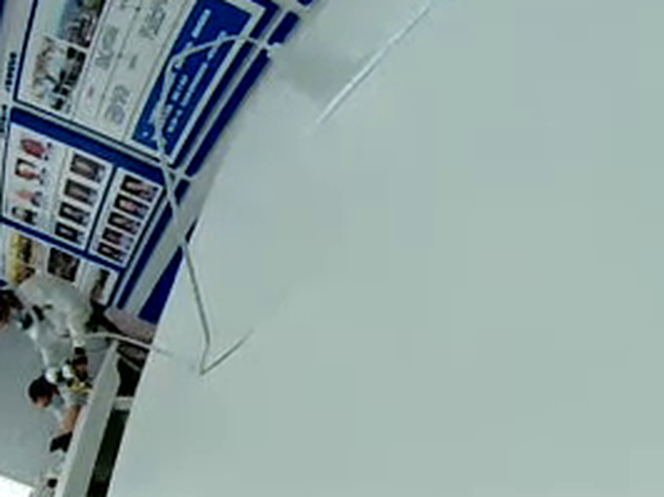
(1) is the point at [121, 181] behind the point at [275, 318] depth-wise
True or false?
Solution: true
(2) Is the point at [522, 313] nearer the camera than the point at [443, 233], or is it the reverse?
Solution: point at [522, 313]
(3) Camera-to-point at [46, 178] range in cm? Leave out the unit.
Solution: 298.6
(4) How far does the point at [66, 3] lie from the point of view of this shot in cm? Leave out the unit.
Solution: 208.5
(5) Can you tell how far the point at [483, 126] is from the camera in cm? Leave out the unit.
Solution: 20.2
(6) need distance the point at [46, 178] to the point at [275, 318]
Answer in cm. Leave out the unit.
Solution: 324.5
